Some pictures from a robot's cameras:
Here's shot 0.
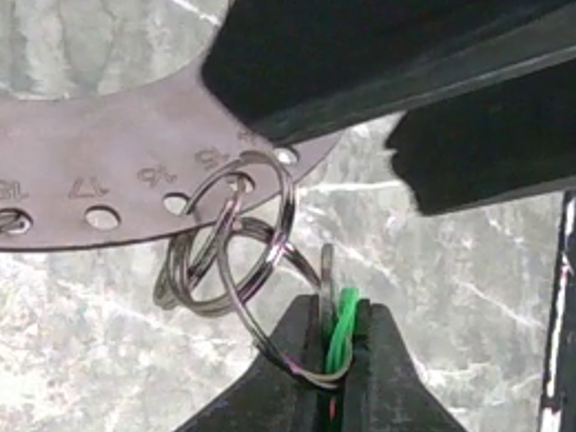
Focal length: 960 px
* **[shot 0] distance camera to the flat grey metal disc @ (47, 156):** 13.1 centimeters
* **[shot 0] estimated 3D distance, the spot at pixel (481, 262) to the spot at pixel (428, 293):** 2.7 centimeters
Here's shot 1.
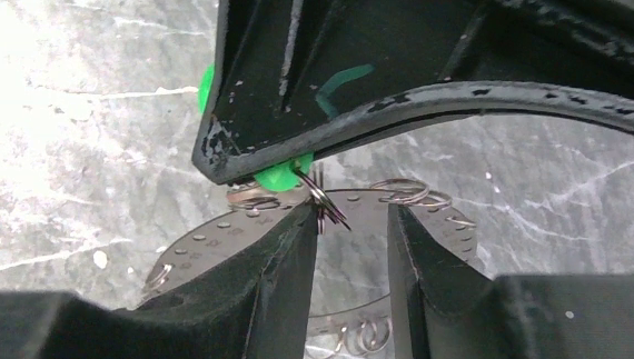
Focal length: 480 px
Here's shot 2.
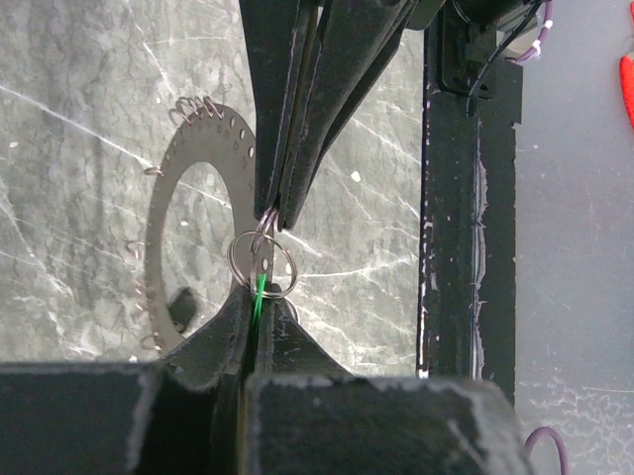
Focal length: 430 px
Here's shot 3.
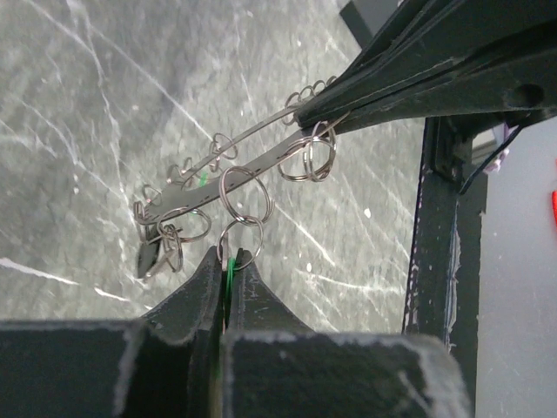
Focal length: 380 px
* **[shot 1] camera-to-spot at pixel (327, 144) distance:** 11.6 centimeters
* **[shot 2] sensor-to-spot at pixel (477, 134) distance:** 45.8 centimeters
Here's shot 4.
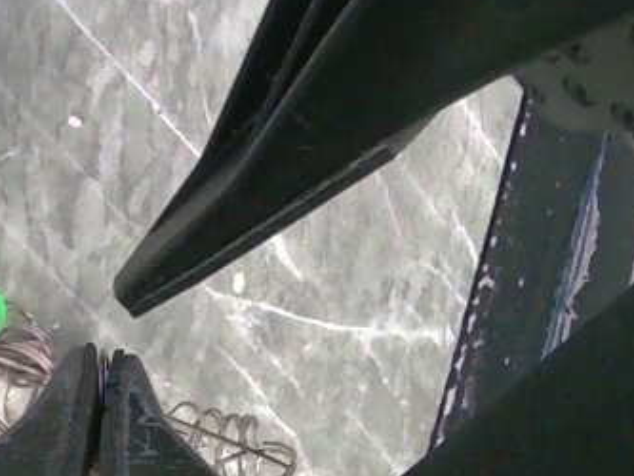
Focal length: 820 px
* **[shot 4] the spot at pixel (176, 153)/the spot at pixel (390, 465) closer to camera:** The spot at pixel (176, 153)
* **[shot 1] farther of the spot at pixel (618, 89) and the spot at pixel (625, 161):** The spot at pixel (625, 161)
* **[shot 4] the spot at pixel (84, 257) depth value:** 29.4 centimeters
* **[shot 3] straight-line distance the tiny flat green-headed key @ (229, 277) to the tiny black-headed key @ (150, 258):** 22.0 centimeters
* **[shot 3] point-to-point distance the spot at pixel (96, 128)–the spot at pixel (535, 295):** 61.4 centimeters
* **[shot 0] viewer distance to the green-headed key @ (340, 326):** 12.6 centimeters
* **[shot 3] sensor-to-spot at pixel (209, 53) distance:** 38.6 centimeters
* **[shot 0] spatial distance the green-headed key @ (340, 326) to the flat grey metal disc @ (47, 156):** 4.5 centimeters
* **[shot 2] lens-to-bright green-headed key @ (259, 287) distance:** 12.8 centimeters
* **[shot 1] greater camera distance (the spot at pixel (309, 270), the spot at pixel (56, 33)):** The spot at pixel (56, 33)
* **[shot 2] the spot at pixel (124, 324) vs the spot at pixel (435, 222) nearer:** The spot at pixel (124, 324)
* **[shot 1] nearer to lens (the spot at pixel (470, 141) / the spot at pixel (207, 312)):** The spot at pixel (207, 312)
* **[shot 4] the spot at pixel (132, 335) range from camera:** 30.7 centimeters
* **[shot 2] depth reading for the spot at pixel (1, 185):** 27.8 centimeters
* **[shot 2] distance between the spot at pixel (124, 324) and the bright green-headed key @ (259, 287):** 22.4 centimeters
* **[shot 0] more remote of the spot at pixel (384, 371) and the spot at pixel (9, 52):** The spot at pixel (9, 52)
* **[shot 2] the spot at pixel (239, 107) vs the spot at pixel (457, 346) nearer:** The spot at pixel (239, 107)
